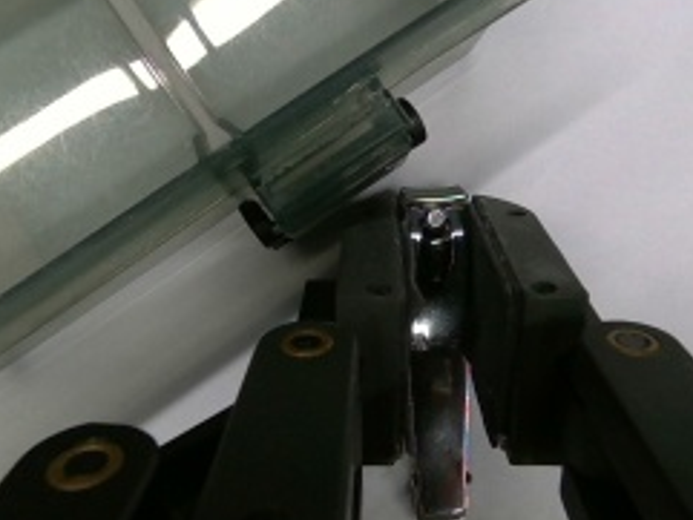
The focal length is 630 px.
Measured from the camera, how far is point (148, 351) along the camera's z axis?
0.353 feet

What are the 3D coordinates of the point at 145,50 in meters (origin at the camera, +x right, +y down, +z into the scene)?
(-0.034, -0.036, 0.108)

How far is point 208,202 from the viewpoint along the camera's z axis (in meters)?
0.073

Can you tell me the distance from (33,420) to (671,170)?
120mm

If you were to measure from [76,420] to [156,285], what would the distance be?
2.6cm

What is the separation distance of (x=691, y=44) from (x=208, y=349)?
0.105 metres

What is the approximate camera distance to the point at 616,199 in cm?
11.2

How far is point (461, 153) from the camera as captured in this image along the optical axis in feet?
0.363

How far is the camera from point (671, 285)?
112 mm

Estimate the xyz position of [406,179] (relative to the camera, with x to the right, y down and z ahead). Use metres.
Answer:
(0.011, -0.014, 0.110)

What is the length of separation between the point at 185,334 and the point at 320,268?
2.5 centimetres

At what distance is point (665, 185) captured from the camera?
0.112 m

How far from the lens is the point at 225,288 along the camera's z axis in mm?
108

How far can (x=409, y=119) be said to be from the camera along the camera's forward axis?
78 millimetres
